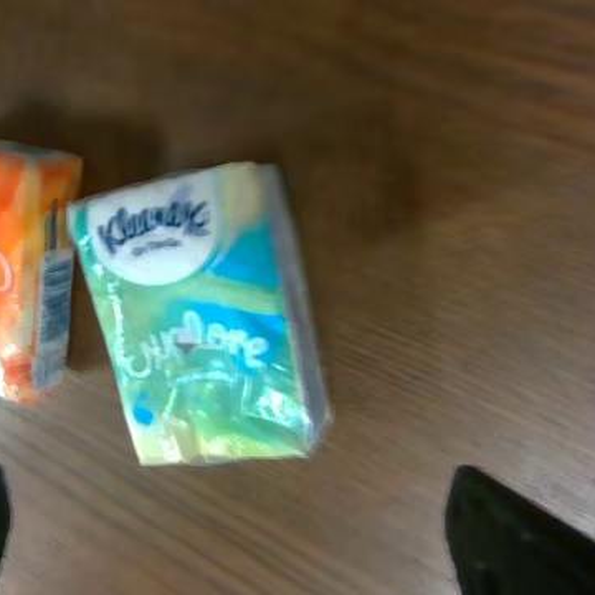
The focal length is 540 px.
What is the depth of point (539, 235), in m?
0.127
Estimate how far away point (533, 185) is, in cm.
12.5
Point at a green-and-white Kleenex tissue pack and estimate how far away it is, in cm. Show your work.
Position in the image: (184, 238)
Opposite edges: (169, 177), (236, 458)
Size in pixels = sqrt((236 - 169)^2 + (458 - 177)^2) = 289 px
True size ≈ 7.3 cm
Distance = focal length * true size / size in pixels = 540 * 7.3 / 289 = 13.6 cm
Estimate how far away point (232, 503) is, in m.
0.177
